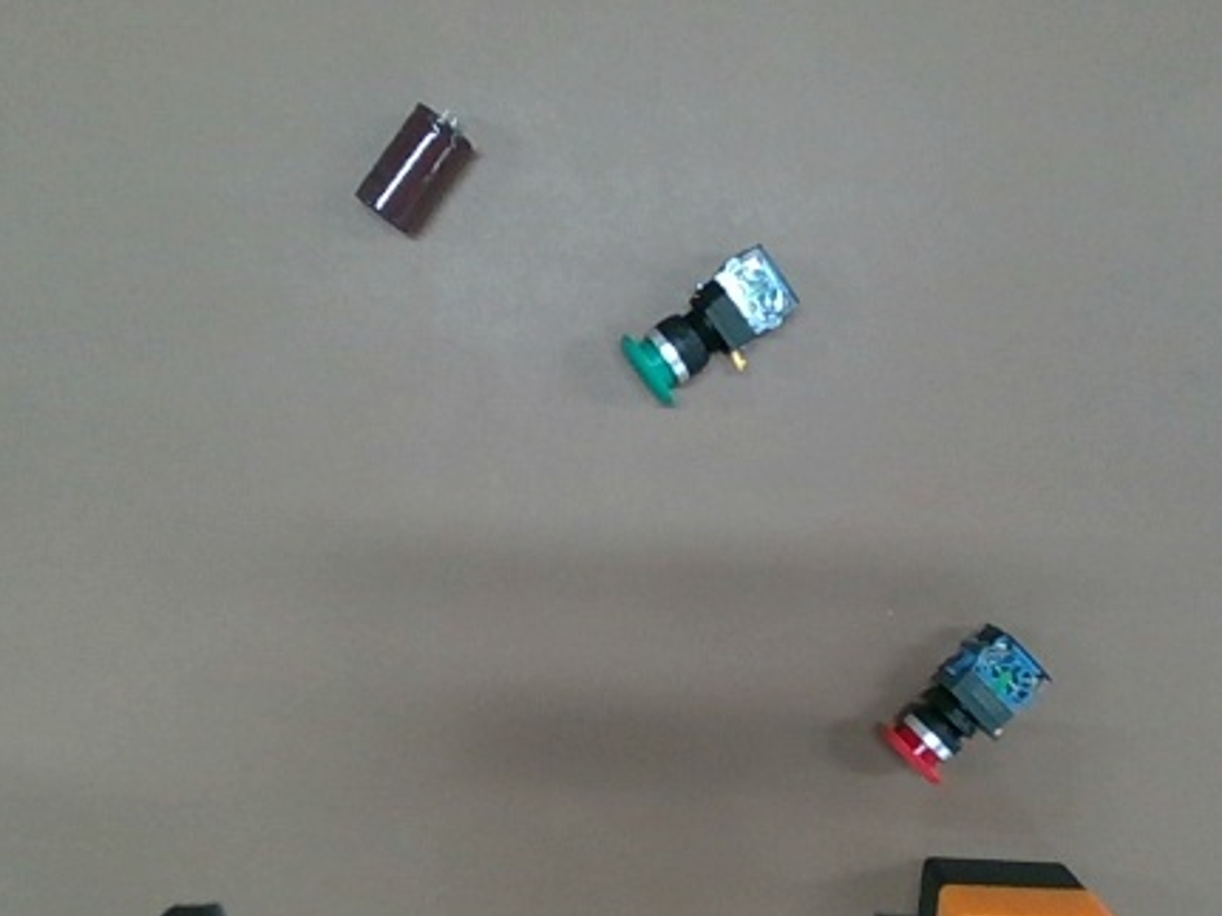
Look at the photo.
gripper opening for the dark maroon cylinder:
1.2in.
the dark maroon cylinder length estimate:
2.1in.
